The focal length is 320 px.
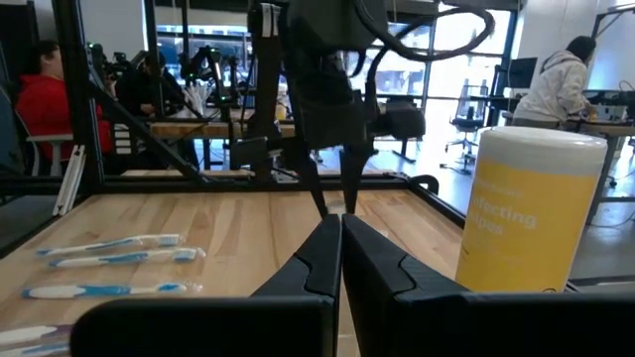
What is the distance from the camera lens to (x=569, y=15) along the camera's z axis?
12.908 feet

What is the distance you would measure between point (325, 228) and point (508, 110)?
4262 mm

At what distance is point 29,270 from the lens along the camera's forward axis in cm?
42.0

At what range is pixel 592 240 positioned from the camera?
2.43m

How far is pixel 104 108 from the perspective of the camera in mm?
646

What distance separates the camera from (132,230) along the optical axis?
0.54 metres

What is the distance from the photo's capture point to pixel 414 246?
52.7cm

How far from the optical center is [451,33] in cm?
437.5

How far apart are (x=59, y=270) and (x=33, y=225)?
18.3 cm

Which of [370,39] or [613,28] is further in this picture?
[613,28]

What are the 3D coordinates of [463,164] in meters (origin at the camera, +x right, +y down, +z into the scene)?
(1.899, -0.161, 4.137)

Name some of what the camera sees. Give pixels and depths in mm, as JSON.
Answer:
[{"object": "yellow jar", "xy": [524, 214], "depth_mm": 297}]

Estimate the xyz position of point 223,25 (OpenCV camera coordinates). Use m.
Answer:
(-1.175, -1.948, 4.159)

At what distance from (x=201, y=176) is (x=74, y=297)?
386 mm

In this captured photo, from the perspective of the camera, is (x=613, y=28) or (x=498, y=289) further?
(x=613, y=28)

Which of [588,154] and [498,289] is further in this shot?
[498,289]

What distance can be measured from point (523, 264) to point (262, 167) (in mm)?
556

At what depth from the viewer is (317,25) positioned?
0.22 meters
